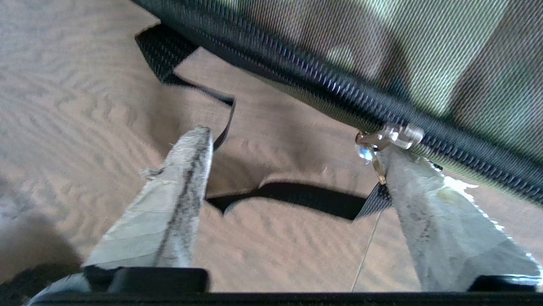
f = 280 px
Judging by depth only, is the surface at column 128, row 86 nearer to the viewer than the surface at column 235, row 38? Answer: no
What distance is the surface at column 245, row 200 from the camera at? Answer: approx. 29.7cm
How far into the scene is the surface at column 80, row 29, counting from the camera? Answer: approx. 32.1cm
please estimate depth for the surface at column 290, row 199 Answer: approx. 27.9cm
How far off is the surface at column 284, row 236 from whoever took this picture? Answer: approx. 29.1cm
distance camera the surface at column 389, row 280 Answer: approx. 26.3cm
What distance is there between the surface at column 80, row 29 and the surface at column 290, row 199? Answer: approx. 31.3cm
